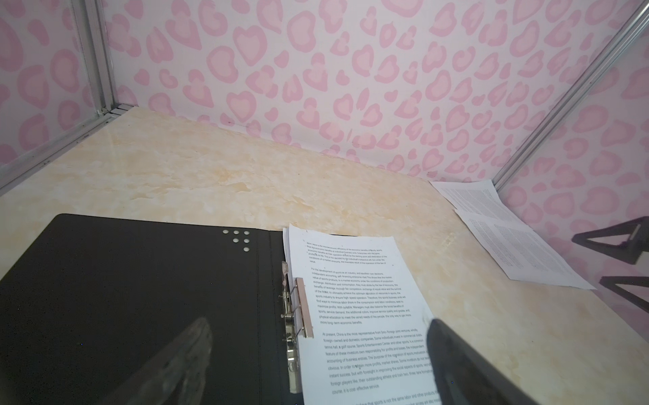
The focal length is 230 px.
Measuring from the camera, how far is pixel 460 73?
609mm

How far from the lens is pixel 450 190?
2.429 ft

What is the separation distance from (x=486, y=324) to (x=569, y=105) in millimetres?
725

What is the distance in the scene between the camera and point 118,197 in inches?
12.65

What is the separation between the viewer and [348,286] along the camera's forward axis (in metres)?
0.325

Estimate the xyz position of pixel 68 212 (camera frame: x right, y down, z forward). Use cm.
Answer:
(-30.8, 1.2, 28.1)

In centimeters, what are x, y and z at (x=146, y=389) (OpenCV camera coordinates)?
(-4.6, 4.8, 6.2)

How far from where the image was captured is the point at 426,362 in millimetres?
277

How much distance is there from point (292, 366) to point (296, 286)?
0.076 m

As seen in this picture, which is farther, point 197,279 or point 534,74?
point 534,74

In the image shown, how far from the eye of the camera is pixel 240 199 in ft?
1.303

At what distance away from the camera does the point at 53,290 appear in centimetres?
21.5

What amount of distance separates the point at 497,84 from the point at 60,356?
3.127 feet

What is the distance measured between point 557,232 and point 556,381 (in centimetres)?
53.1

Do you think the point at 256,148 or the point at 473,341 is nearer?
the point at 473,341

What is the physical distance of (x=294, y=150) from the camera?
0.608 m

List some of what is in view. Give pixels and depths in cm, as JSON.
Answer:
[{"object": "metal clip", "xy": [301, 308], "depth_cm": 25.5}]

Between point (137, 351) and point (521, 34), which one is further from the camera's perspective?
point (521, 34)
